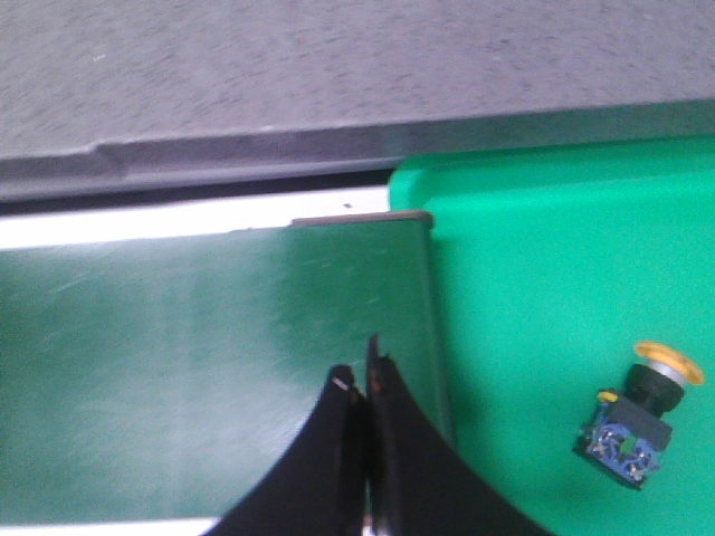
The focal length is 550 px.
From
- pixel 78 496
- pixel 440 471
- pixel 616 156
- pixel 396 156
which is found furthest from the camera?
pixel 616 156

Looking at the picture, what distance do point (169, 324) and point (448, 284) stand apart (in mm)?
174

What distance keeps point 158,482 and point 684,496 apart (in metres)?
0.285

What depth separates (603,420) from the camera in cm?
29.9

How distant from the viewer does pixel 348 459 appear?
0.080 metres

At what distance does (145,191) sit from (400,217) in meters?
0.175

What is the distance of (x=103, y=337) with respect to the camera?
0.947 feet

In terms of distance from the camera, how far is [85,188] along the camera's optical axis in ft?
1.120

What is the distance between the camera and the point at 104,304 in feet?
0.965

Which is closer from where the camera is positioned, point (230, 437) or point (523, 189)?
point (230, 437)

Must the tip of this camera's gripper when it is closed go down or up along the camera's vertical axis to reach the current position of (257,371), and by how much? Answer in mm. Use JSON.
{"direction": "down", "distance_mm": 27}

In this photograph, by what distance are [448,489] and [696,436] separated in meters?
0.324

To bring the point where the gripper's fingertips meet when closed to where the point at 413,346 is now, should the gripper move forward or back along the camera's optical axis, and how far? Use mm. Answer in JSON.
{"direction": "forward", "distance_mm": 164}

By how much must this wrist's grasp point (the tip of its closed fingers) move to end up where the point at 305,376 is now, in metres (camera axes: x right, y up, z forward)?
(-0.027, -0.030, 0.161)

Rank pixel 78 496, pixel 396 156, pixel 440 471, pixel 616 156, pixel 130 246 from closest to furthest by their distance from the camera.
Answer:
pixel 440 471
pixel 78 496
pixel 130 246
pixel 396 156
pixel 616 156

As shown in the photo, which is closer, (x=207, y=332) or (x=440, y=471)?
(x=440, y=471)

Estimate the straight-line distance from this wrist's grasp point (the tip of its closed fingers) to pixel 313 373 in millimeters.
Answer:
166

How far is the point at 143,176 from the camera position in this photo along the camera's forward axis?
1.104 ft

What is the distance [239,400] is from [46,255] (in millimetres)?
136

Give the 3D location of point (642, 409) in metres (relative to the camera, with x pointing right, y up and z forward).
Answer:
(0.155, -0.083, 0.298)

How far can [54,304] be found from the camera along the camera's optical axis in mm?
296

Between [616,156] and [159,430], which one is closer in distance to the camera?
[159,430]

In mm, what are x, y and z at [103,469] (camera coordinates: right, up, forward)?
(-121, -104, 269)

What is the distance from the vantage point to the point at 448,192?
14.61 inches

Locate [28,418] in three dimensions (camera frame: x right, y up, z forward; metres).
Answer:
(-0.163, -0.082, 0.278)

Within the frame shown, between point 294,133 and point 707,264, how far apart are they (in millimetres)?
274

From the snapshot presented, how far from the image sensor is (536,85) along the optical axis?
0.979ft
